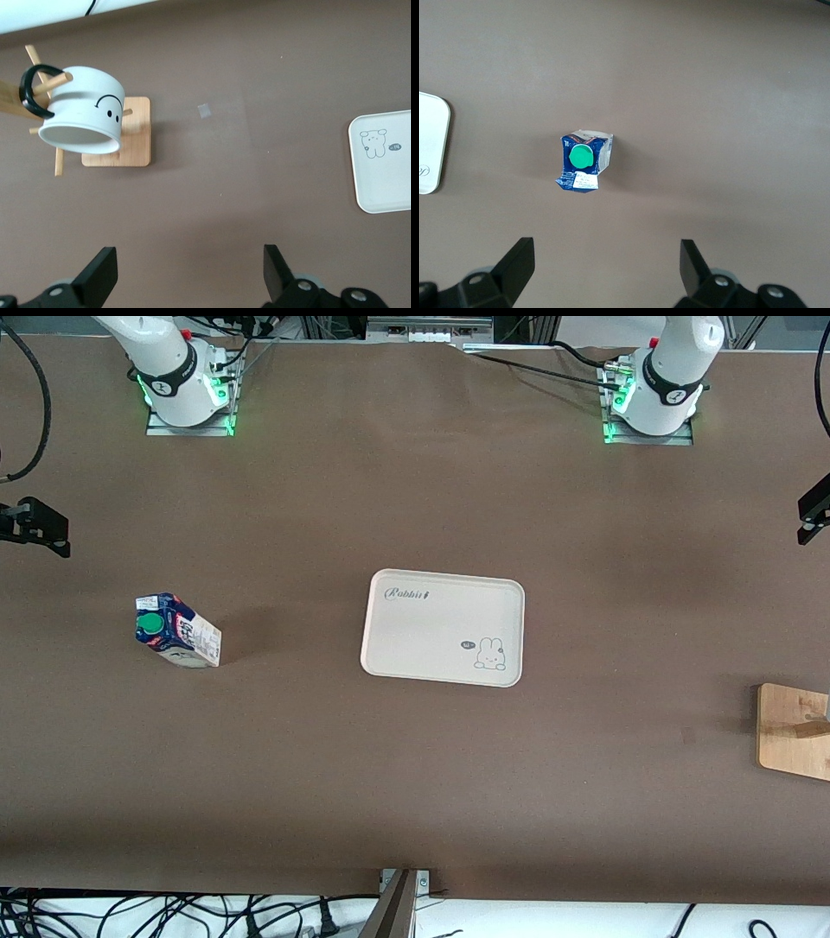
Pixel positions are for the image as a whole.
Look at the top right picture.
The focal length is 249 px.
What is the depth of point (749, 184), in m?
0.556
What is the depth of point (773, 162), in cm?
54.9
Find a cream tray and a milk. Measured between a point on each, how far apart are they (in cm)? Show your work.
Cream tray: pixel (428, 145), depth: about 53.7 cm
Milk: pixel (583, 160), depth: about 35.2 cm
Offset across the image: about 37.1 cm
Depth offset = 53.7 - 35.2 = 18.5 cm
Straight-line distance = sqrt(offset across the image^2 + depth offset^2) = sqrt(37.1^2 + 18.5^2) = 41.5 cm
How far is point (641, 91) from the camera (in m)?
0.527
